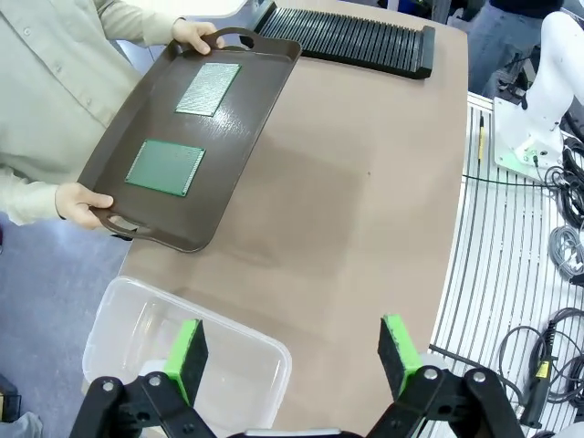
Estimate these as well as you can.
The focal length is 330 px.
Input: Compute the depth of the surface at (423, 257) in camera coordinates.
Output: 21.8 inches
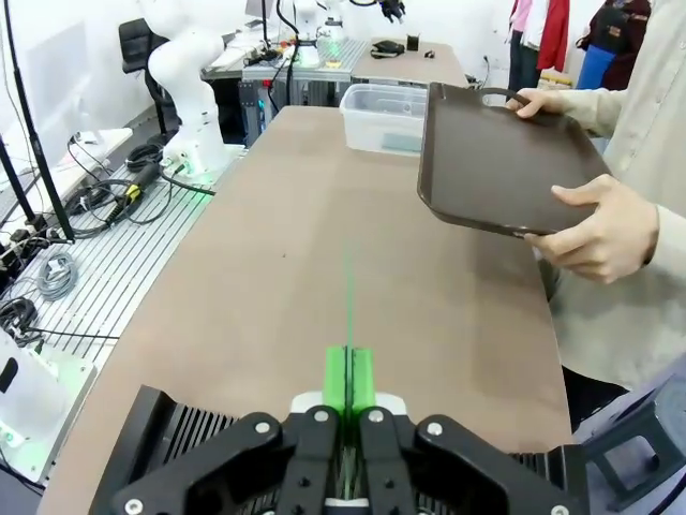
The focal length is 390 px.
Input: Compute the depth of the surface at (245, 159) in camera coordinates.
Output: 32.3 inches
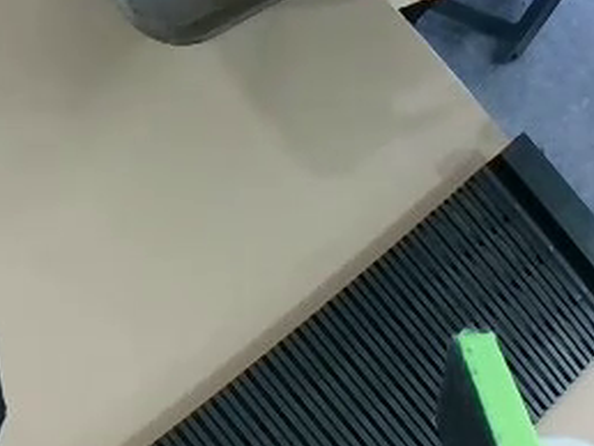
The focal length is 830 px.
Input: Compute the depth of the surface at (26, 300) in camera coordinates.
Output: 22.6 inches
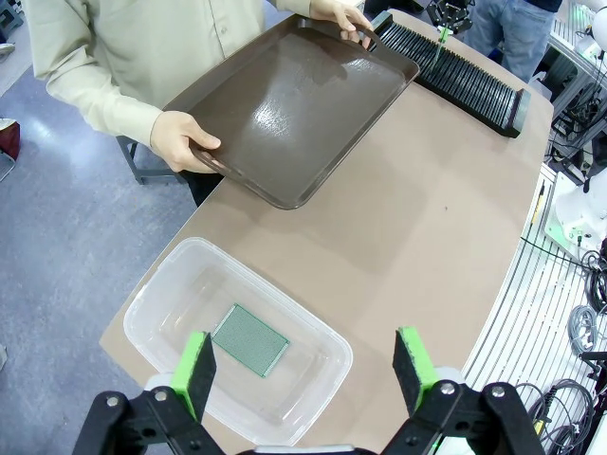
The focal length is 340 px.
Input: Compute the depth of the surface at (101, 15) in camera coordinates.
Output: 15.5 inches
